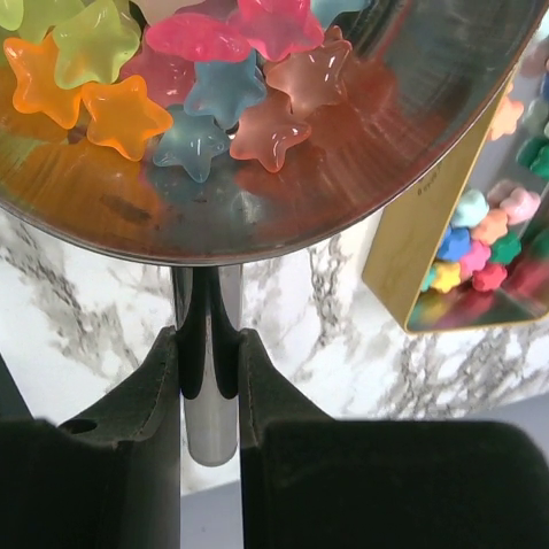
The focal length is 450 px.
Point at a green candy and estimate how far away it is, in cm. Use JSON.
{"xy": [507, 247], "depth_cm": 29.0}
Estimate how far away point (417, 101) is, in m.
0.101
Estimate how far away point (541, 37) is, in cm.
22.0
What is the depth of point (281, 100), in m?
0.100
